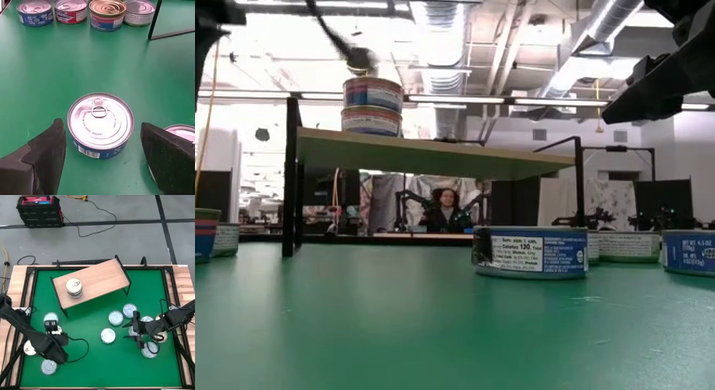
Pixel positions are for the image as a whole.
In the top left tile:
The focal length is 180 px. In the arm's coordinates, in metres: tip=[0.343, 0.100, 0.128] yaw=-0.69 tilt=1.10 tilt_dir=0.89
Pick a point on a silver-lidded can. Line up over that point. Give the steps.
Silver-lidded can: at (99, 124)
Going straight down, the gripper lands at: (98, 188)
Gap right in the image ≈ 0.002 m
Gap up in the image ≈ 0.069 m
Image right, in the arm's axes = (cos(yaw), sin(yaw)) = (cos(-0.69), sin(-0.69)) = (0.771, -0.637)
Image up, in the arm's axes = (-sin(yaw), cos(yaw)) = (0.637, 0.771)
Move = gap right × image right + gap up × image up = 0.002 × (0.771, -0.637) + 0.069 × (0.637, 0.771) = (0.045, 0.052) m
New position = tip + move = (0.343, 0.100) + (0.045, 0.052) = (0.388, 0.152) m
Distance to move = √(0.045² + 0.052²) = 0.069 m
Already lined up (within 0.02 m)? 0.069 ≥ 0.02, so no
